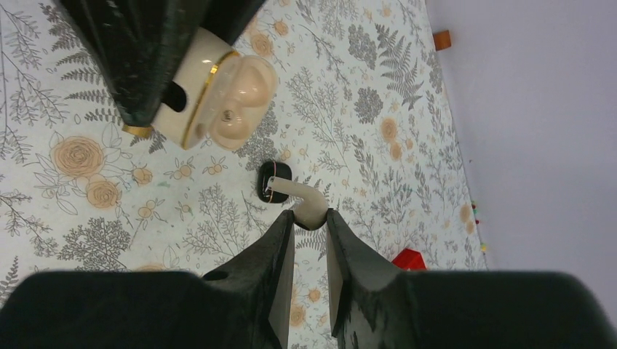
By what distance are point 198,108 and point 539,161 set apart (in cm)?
63.2

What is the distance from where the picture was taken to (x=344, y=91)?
1.556 ft

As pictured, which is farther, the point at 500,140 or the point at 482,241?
the point at 482,241

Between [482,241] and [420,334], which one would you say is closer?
[420,334]

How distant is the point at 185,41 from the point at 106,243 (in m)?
0.282

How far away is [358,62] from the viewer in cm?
48.6

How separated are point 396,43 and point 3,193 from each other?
0.543 meters

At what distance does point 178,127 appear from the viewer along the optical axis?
13.8 cm

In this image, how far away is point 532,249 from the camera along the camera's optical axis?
2.153 ft

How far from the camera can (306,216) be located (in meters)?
0.138

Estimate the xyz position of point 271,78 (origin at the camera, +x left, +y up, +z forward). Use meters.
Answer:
(0.019, 0.046, 0.145)

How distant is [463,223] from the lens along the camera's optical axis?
67.2cm

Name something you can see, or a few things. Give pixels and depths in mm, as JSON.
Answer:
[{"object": "cream earbud", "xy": [305, 203], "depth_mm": 141}]

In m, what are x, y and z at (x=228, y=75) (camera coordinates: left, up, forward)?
(0.035, 0.044, 0.134)

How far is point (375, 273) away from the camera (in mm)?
75

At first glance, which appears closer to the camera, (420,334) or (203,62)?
(420,334)

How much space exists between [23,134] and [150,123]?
9.01 inches

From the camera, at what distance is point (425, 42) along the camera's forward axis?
57.3cm
